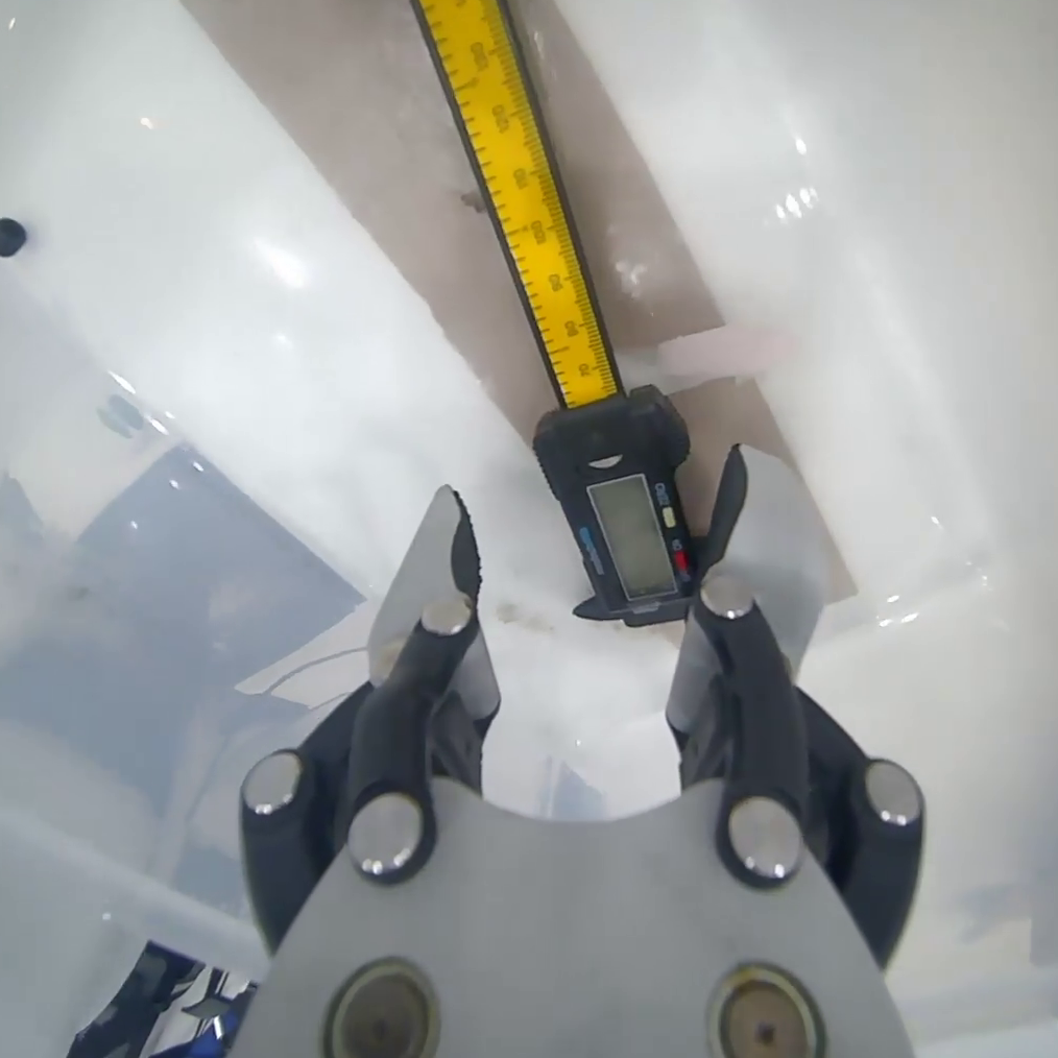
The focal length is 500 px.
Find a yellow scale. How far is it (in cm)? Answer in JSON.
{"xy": [463, 11], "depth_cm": 7.7}
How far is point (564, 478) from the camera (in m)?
0.117
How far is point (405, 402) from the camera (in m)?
0.132
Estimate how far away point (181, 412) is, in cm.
13.7
